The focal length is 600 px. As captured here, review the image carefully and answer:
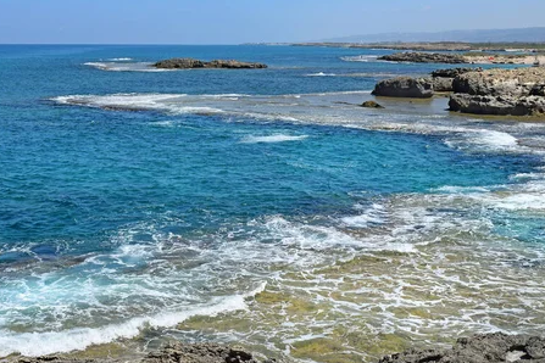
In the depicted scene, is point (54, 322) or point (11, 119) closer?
point (54, 322)

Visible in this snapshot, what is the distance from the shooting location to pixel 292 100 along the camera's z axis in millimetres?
54916

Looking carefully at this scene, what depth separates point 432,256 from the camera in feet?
53.3

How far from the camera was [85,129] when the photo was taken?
3734 cm

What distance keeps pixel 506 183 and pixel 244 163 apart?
11389 mm

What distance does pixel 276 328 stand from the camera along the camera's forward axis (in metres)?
12.0

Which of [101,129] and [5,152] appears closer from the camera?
[5,152]

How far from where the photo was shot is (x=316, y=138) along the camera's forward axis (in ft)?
117

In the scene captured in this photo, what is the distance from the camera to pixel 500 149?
32.6 meters

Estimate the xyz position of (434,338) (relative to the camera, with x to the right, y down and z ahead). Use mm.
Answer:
(3118, 3014, 11576)

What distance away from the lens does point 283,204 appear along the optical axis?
2165 cm

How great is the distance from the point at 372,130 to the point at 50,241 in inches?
1000

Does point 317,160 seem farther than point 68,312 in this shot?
Yes

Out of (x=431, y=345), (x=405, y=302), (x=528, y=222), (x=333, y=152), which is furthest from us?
(x=333, y=152)

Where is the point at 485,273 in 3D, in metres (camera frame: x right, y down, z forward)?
(5.29, 2.29, 15.01)

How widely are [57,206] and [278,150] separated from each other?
13.7m

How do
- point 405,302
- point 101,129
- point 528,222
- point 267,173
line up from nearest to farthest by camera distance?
point 405,302 → point 528,222 → point 267,173 → point 101,129

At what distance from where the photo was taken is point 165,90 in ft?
213

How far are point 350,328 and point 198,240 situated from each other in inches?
266

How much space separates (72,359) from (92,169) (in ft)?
64.2

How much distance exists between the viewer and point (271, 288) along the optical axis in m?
14.1

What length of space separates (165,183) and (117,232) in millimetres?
6475

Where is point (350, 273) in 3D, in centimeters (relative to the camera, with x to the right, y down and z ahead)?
(194, 230, 1503)
